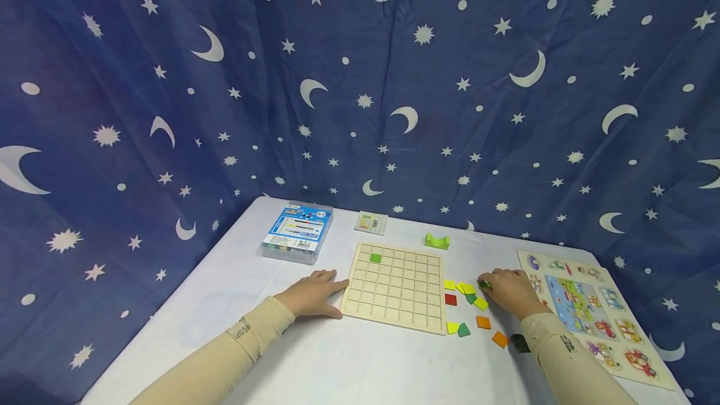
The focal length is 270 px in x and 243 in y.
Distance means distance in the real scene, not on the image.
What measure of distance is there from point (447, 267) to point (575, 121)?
1.473ft

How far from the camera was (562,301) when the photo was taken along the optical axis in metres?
0.626

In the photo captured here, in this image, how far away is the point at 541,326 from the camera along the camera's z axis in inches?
17.31

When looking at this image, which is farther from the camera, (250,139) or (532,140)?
(250,139)

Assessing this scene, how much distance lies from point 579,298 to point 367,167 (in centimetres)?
61.3

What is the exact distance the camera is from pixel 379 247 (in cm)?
71.2

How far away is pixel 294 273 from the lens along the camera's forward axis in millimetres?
623

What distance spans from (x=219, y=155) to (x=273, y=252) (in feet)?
1.010

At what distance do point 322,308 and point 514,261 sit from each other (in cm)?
52.1

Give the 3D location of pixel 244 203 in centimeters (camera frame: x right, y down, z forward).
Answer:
(-34.9, 0.2, 80.9)

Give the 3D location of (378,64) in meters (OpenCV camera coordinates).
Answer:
(0.035, -0.296, 0.517)

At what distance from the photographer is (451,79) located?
525 millimetres

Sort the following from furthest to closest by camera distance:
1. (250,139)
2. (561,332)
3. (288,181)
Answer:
(288,181)
(250,139)
(561,332)

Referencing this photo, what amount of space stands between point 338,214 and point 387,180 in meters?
0.193

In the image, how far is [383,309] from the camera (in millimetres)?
574

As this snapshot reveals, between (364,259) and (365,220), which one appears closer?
(364,259)

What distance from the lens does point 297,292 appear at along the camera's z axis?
0.485 metres

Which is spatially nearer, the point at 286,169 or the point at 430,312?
the point at 430,312

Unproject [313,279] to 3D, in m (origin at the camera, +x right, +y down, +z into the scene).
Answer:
(-0.095, 0.173, 0.546)

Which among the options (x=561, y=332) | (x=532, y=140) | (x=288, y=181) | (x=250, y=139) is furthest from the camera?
(x=288, y=181)

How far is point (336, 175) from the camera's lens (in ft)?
2.409

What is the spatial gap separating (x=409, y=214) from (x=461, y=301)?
0.991 ft

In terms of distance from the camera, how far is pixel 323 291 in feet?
1.694
